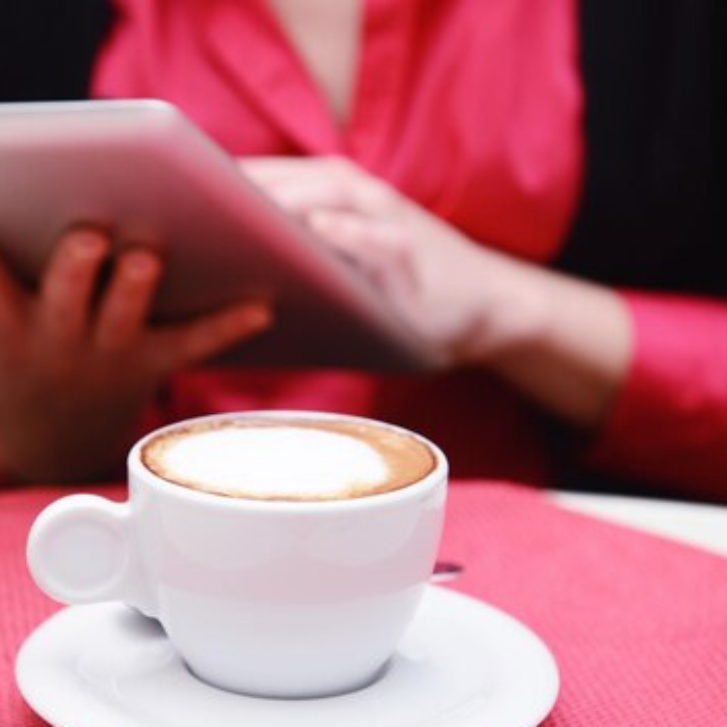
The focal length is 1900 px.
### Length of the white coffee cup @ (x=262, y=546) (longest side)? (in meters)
0.107 metres

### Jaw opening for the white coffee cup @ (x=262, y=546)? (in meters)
0.073 metres

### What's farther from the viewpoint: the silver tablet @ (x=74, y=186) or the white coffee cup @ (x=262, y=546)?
the silver tablet

